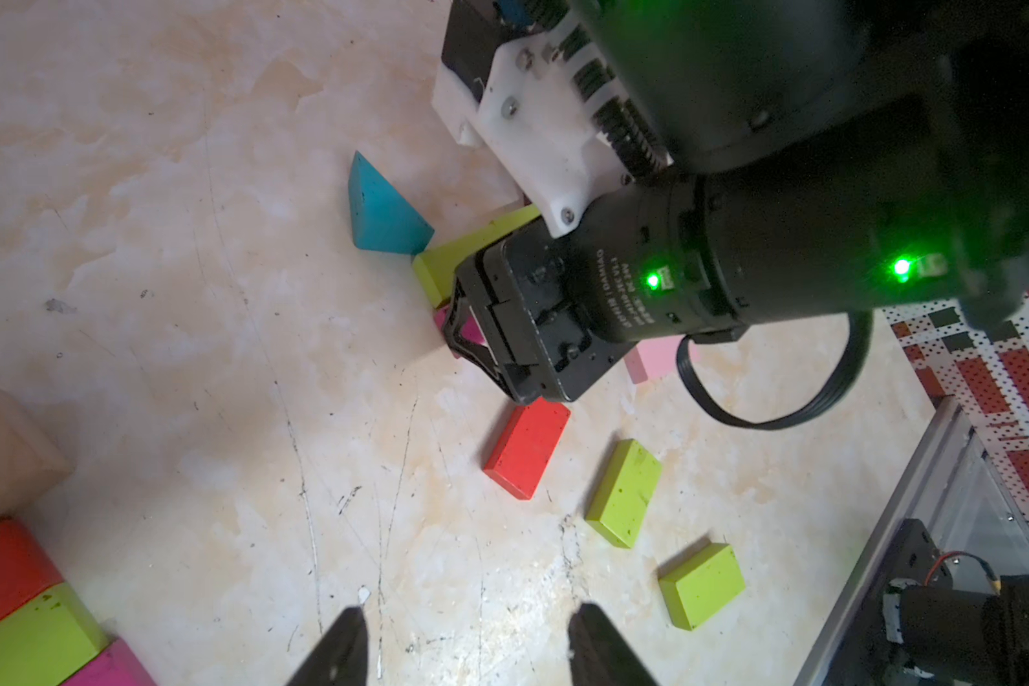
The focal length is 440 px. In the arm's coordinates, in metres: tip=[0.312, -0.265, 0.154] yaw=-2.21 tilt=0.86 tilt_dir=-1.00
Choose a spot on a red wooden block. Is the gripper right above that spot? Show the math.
Red wooden block: at (528, 440)
Going straight down, the gripper lands at: (362, 578)
Offset right in the picture ≈ 0.089 m
Offset up in the picture ≈ 0.069 m
Picture right, in the arm's axes = (cos(yaw), sin(yaw)) = (cos(-2.21), sin(-2.21)) = (-0.597, -0.803)
Picture up, in the arm's axes = (-sin(yaw), cos(yaw)) = (0.803, -0.597)
Move = offset right · picture right + offset up · picture up = 0.089 · (-0.597, -0.803) + 0.069 · (0.803, -0.597) = (0.002, -0.113) m
New position = tip + move = (0.312, -0.265) + (0.002, -0.113) = (0.314, -0.378) m
Length of the move = √(0.002² + (-0.113)²) = 0.113 m
Lined up (within 0.02 m)? 0.113 ≥ 0.02, so no
